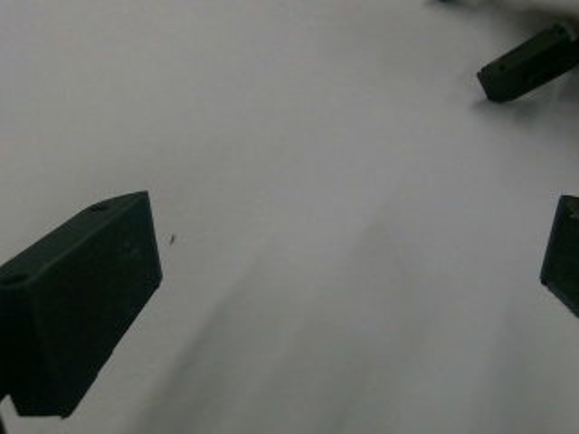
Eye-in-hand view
**Question:** Is the surface at 308,411 located more distant from the camera compared to the surface at 9,245? Reply YES or NO.
**Answer:** NO

**Question:** Is the surface at 158,398 located more distant from the camera compared to the surface at 118,174? Reply YES or NO.
**Answer:** NO

**Question:** Is the surface at 221,127 located more distant from the camera compared to the surface at 268,232? Reply YES or NO.
**Answer:** YES

**Question:** is the camera less than 5 cm away from the surface at 256,416
Reply YES or NO.
**Answer:** NO

**Question:** Say how far the surface at 308,411 is from the surface at 221,127.
**Answer:** roughly 12.0 cm

**Question:** Calculate the distance from the surface at 118,174 to the surface at 256,416.
**Answer:** roughly 10.6 cm

